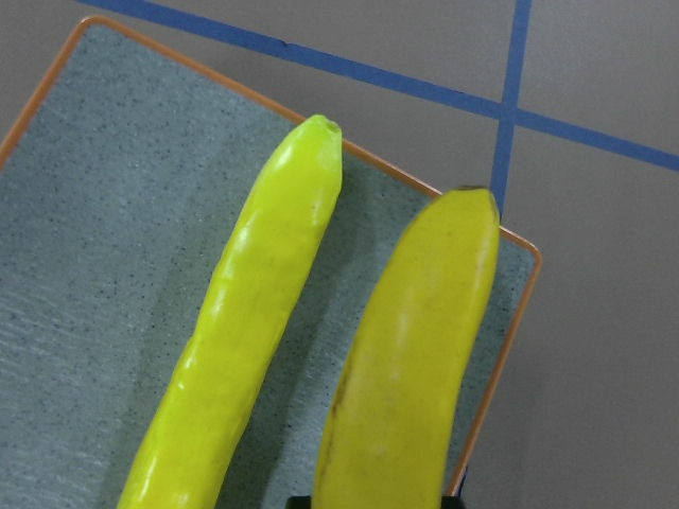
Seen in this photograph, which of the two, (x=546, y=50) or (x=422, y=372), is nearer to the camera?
(x=422, y=372)

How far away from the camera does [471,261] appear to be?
0.507ft

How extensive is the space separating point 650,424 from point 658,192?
0.476 feet

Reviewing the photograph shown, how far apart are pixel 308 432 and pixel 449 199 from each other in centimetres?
11.6

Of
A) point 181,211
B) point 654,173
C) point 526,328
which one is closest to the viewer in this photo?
point 181,211

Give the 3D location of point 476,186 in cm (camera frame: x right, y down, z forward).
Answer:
(8.0, -4.1, 28.6)

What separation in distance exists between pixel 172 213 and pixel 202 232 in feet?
0.047

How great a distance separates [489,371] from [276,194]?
4.71 inches

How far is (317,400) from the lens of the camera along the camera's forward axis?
0.701 feet

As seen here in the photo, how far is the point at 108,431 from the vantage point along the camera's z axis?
19.1 cm

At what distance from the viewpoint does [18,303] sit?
0.183 meters

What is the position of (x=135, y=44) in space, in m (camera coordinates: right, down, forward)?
(-0.078, -0.081, 0.187)

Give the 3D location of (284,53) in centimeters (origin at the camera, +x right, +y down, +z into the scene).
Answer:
(-3.0, -11.0, 26.6)

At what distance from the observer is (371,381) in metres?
0.145

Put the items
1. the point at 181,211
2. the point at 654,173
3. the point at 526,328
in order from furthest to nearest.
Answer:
the point at 654,173 > the point at 526,328 > the point at 181,211

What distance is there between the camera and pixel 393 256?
168 millimetres

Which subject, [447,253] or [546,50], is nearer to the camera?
[447,253]

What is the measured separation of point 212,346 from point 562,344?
210 mm

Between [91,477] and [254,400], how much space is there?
0.069 meters

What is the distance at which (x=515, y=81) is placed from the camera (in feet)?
0.972

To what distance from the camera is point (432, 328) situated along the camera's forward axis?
5.81 inches

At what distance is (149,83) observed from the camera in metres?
0.192

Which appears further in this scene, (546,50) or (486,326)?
(546,50)
